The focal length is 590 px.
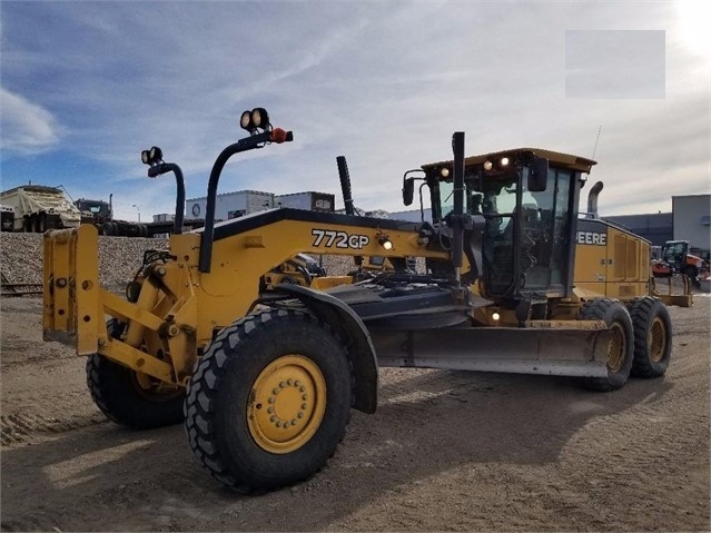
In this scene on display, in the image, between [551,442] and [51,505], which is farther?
[551,442]

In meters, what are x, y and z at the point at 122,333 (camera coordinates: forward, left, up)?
(4.51, 1.78, -0.51)

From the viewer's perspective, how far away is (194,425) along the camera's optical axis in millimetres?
3383

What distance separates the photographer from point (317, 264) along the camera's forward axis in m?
8.07

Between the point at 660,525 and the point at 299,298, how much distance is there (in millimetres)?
2582

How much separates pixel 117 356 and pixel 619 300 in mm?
5838

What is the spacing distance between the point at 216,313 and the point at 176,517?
4.61ft

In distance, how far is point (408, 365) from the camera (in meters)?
5.40

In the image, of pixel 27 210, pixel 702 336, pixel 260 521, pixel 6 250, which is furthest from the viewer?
pixel 27 210

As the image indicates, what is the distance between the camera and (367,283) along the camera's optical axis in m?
5.77

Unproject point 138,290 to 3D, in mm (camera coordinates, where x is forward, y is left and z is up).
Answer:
(4410, 1621, -183)

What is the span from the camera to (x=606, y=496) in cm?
365

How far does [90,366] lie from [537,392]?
4.53 meters

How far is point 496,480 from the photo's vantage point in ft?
12.9

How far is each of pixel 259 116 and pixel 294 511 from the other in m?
2.44

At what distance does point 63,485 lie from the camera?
375 cm

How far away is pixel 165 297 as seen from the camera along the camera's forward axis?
422cm

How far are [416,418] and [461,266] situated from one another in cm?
151

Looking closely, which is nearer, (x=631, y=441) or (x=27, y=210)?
(x=631, y=441)

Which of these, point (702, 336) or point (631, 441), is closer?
point (631, 441)

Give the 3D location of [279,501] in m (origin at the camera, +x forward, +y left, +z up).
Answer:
(3.51, 0.45, -1.40)

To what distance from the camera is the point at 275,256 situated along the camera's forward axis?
443 cm

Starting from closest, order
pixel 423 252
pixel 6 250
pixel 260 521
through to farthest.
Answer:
pixel 260 521 < pixel 423 252 < pixel 6 250
